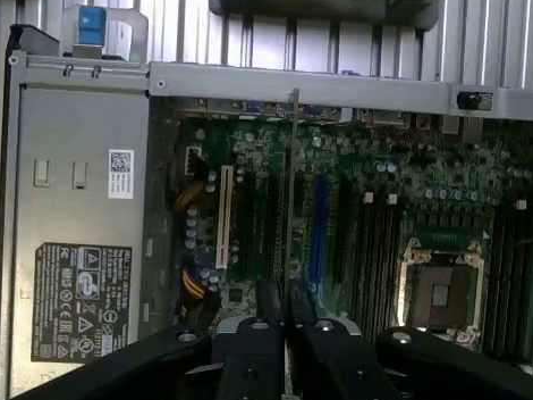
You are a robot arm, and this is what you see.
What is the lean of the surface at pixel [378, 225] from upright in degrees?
86 deg.

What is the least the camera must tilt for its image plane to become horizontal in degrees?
9 deg.

